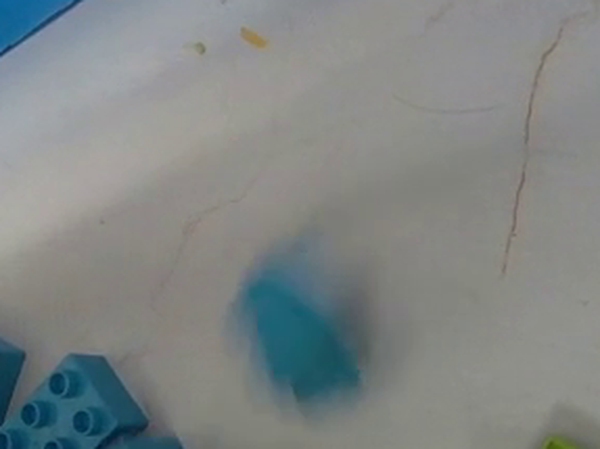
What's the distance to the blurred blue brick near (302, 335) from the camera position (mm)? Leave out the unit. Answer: 254
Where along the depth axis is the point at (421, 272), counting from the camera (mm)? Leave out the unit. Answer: 249
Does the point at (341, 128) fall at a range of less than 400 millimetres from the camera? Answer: yes
